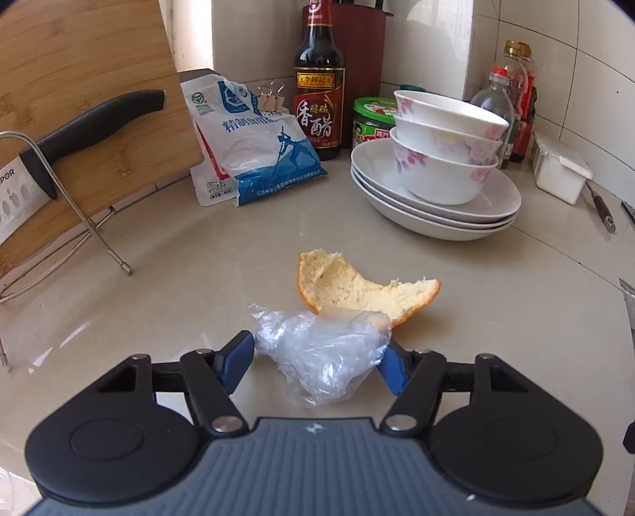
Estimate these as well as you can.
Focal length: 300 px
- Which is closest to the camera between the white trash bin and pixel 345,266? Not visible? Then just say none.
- none
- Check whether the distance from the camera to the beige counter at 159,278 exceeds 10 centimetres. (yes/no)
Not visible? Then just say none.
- yes
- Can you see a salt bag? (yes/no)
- yes
